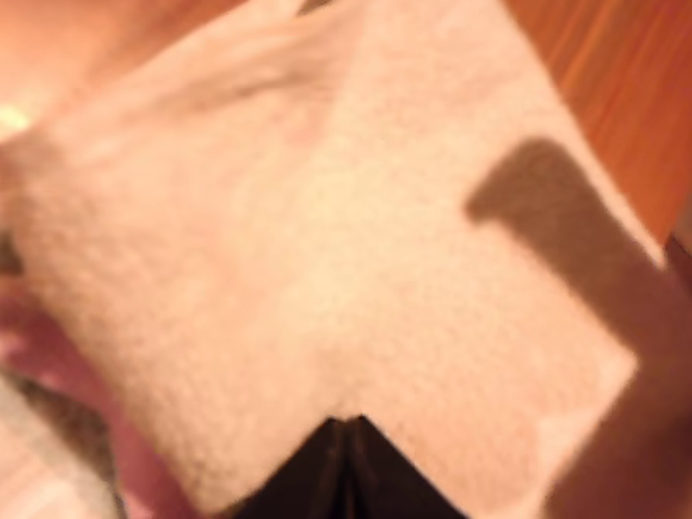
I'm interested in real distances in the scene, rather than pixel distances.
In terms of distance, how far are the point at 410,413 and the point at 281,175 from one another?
0.164ft

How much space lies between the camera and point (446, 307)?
5.59 inches

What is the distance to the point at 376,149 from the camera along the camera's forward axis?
0.136m

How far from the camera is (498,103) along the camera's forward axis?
5.89 inches

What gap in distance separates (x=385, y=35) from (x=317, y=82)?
0.017 metres

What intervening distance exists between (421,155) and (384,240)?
0.060ft

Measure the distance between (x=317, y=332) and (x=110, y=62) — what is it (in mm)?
56

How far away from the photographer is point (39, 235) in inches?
4.04

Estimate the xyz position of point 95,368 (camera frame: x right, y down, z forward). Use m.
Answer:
(-0.036, 0.016, 0.106)

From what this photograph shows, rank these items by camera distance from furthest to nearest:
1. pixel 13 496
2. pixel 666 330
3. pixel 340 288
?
pixel 666 330 → pixel 340 288 → pixel 13 496

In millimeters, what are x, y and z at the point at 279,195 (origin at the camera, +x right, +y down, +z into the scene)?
(-11, -11, 127)

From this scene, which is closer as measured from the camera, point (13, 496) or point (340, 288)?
point (13, 496)

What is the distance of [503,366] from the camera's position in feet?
0.484

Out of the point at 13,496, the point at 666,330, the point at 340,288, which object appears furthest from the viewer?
the point at 666,330

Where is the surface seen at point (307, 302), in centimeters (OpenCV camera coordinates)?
(-0.7, 0.8, 12.9)

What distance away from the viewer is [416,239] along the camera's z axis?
0.140m

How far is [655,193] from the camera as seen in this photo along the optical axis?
0.624 ft

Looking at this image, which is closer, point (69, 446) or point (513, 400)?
point (69, 446)

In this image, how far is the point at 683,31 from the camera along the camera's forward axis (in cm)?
20.0

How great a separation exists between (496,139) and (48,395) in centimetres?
9.6

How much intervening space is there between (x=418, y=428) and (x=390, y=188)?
0.045m

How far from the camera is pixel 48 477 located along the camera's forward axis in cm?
10.4
